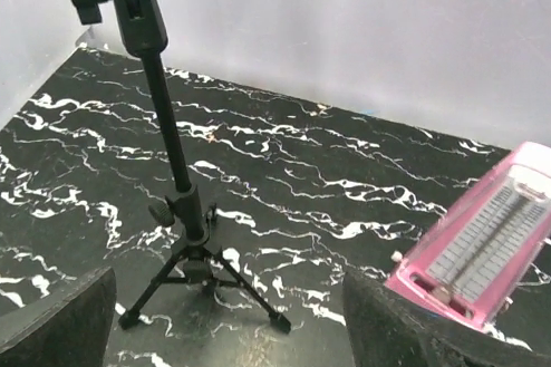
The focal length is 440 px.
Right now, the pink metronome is 231 millimetres from the gripper tips.
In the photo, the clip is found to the left of the gripper.
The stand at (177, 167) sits 150 millimetres from the gripper's fingertips.
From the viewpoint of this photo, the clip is 185 millimetres away.
